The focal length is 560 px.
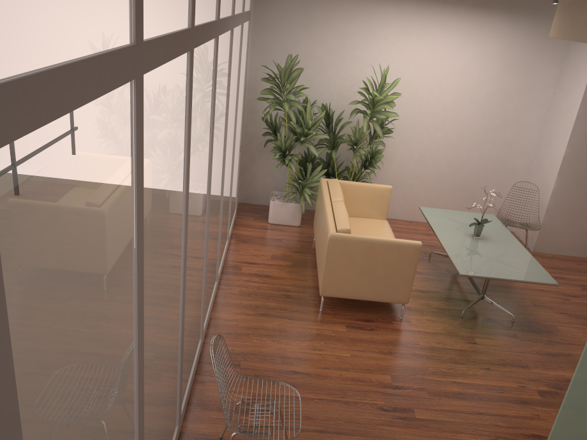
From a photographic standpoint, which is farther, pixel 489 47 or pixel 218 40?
pixel 489 47

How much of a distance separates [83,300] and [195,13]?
1.81m

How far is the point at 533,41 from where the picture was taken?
23.7ft

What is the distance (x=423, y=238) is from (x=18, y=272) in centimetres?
680

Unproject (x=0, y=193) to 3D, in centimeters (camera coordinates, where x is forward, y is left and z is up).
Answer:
(96, 49, 4)

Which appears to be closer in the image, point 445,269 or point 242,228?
point 445,269

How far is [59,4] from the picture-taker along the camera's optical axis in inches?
45.3

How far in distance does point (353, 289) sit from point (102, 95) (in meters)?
4.08

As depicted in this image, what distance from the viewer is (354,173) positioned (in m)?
7.40

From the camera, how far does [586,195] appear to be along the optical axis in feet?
23.6

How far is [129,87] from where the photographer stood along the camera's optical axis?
1721 millimetres

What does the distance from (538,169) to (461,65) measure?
1.74m

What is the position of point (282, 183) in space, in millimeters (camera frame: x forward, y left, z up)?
(7877, 155, 503)

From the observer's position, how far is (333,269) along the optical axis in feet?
17.0

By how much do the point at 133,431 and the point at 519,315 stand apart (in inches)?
182

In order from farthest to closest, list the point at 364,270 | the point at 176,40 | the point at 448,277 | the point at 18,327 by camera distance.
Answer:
the point at 448,277, the point at 364,270, the point at 176,40, the point at 18,327

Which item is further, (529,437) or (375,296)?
(375,296)

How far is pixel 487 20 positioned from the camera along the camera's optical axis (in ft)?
23.4

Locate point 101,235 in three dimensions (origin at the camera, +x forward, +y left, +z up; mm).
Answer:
(1552, 529, -44)

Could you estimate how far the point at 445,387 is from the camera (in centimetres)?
443

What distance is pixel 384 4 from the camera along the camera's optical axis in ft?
23.2

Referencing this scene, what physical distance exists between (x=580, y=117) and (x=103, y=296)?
6.73 meters

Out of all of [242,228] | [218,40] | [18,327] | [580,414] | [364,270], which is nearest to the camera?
[18,327]
